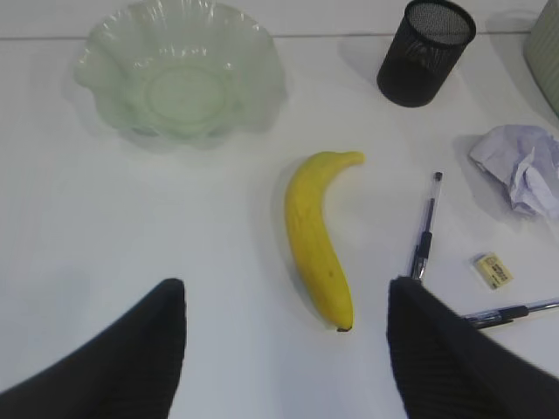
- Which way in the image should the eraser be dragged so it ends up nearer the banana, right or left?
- left
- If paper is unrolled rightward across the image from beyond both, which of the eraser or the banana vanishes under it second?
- the eraser
